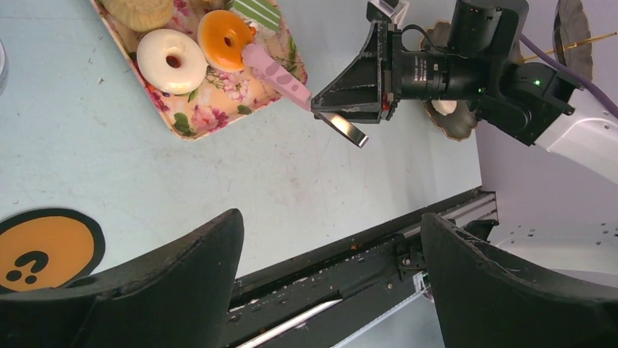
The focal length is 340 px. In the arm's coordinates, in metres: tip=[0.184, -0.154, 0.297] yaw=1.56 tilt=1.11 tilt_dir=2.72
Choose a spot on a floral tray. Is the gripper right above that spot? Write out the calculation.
Floral tray: pixel (196, 112)
Spot straight below the gripper: (166, 211)
Gap right in the image ≈ 0.029 m
Gap up in the image ≈ 0.117 m
Image right, in the arm's axes = (cos(yaw), sin(yaw)) = (cos(1.56), sin(1.56)) = (0.011, 1.000)
Image up, in the arm's axes = (-sin(yaw), cos(yaw)) = (-1.000, 0.011)
Move = gap right × image right + gap up × image up = 0.029 × (0.011, 1.000) + 0.117 × (-1.000, 0.011) = (-0.117, 0.030) m
Goal = tip + move = (0.184, -0.154) + (-0.117, 0.030) = (0.067, -0.124) m
Length of the move = √((-0.117)² + 0.030²) = 0.121 m
Lined up (within 0.02 m)? 0.121 ≥ 0.02, so no
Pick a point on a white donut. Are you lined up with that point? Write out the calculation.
White donut: pixel (167, 48)
Spot straight below the gripper: (166, 211)
Gap right in the image ≈ -0.015 m
Gap up in the image ≈ 0.170 m
Image right, in the arm's axes = (cos(yaw), sin(yaw)) = (cos(1.56), sin(1.56)) = (0.011, 1.000)
Image up, in the arm's axes = (-sin(yaw), cos(yaw)) = (-1.000, 0.011)
Move = gap right × image right + gap up × image up = -0.015 × (0.011, 1.000) + 0.170 × (-1.000, 0.011) = (-0.170, -0.013) m
Goal = tip + move = (0.184, -0.154) + (-0.170, -0.013) = (0.014, -0.167) m
Length of the move = √((-0.170)² + (-0.013)²) = 0.170 m
Lined up (within 0.02 m)? 0.170 ≥ 0.02, so no
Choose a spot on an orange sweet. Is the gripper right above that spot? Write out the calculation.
Orange sweet: pixel (225, 33)
Spot straight below the gripper: (166, 211)
Gap right in the image ≈ 0.046 m
Gap up in the image ≈ 0.206 m
Image right, in the arm's axes = (cos(yaw), sin(yaw)) = (cos(1.56), sin(1.56)) = (0.011, 1.000)
Image up, in the arm's axes = (-sin(yaw), cos(yaw)) = (-1.000, 0.011)
Move = gap right × image right + gap up × image up = 0.046 × (0.011, 1.000) + 0.206 × (-1.000, 0.011) = (-0.205, 0.048) m
Goal = tip + move = (0.184, -0.154) + (-0.205, 0.048) = (-0.021, -0.106) m
Length of the move = √((-0.205)² + 0.048²) = 0.211 m
Lined up (within 0.02 m)? 0.211 ≥ 0.02, so no
